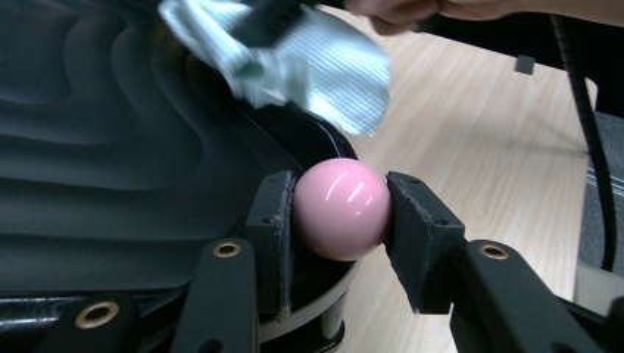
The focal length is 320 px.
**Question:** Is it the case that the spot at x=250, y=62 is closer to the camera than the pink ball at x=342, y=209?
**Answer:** No

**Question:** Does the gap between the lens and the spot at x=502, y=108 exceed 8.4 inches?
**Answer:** Yes

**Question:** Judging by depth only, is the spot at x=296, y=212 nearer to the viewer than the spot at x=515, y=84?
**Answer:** Yes

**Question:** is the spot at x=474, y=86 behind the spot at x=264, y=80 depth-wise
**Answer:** Yes

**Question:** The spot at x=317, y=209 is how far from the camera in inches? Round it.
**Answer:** 3 inches

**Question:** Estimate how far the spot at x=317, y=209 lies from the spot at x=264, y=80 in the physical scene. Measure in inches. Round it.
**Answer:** 5 inches

